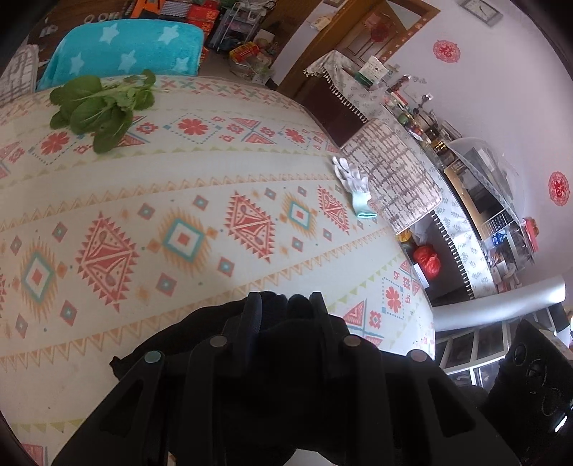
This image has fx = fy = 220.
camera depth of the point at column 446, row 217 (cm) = 105
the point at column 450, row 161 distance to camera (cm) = 114
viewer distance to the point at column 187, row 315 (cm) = 19
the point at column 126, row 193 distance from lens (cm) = 21
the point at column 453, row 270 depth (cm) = 139
